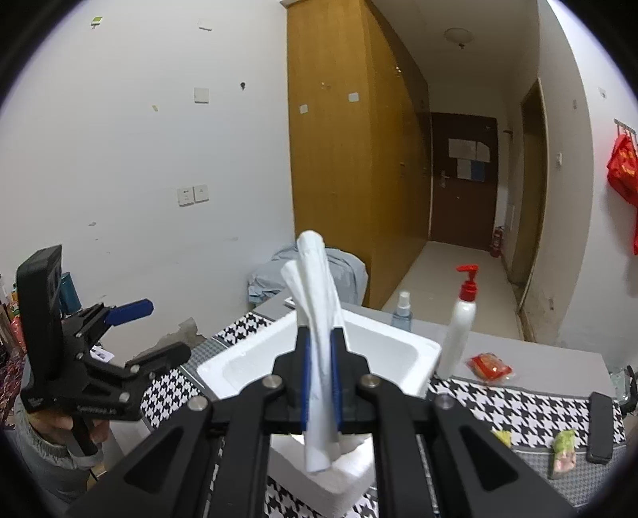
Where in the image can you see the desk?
[518,403]

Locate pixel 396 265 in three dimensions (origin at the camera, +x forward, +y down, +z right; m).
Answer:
(2.079, -0.045, 0.673)

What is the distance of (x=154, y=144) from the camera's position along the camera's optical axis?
790 mm

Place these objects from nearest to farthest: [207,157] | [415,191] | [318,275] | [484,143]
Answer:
1. [318,275]
2. [207,157]
3. [415,191]
4. [484,143]

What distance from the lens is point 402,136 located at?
5.657 ft

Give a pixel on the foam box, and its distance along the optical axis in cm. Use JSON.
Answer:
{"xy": [399, 351], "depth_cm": 23.6}

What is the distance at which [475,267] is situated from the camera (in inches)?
11.88

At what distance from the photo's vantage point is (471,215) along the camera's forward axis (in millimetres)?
3100

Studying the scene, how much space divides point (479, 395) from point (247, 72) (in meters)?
1.73

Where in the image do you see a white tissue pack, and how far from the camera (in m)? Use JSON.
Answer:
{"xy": [317, 319], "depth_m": 0.114}

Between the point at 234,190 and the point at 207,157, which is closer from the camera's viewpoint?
the point at 207,157

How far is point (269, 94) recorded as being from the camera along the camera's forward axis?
1.24 meters

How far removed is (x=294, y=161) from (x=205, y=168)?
67.9cm

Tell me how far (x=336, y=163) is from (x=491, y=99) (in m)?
3.13

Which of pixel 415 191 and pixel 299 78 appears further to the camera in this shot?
pixel 415 191

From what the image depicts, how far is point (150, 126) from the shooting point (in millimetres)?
742

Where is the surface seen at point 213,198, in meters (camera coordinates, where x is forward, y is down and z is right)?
(1.138, -0.376, -0.547)

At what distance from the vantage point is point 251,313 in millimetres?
589

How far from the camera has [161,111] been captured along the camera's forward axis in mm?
754

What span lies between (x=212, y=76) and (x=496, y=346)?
158.9cm
